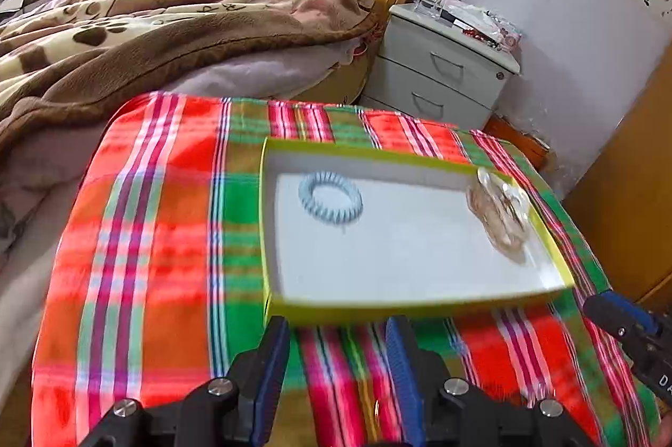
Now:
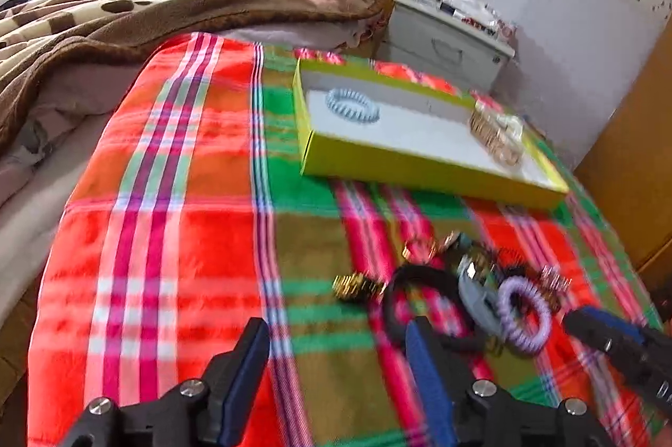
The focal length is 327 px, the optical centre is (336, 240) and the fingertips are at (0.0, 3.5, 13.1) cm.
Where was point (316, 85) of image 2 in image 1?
[289, 167]
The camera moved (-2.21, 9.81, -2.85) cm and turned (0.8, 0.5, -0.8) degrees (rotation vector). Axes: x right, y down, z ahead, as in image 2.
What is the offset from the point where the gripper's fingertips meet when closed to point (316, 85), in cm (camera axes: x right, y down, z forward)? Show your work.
In image 1: (289, 167)
Lens distortion: too large to triangulate
Depth ≈ 30.4 cm
Right of the camera ≈ -2.0 cm
Down from the camera ≈ -15.7 cm
Offset = (right, down, depth) − fingertips = (-2.0, -15.7, 30.4) − (0.0, 3.5, 13.1) = (-2.0, -19.2, 17.3) cm
Would closing now pinch that exact spot? no
